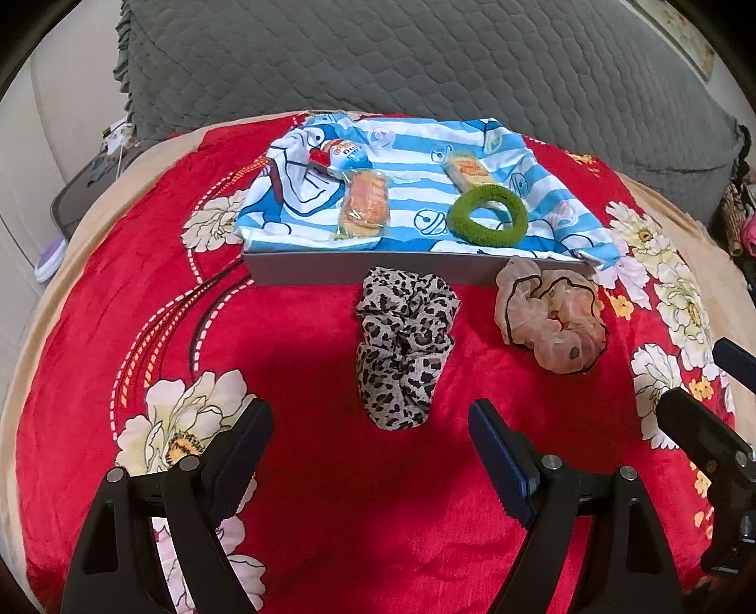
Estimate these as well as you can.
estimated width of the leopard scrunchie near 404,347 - 56 mm.
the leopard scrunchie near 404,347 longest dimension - 106 mm.
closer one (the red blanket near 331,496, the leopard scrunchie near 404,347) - The red blanket.
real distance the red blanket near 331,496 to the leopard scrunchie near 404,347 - 101 mm.
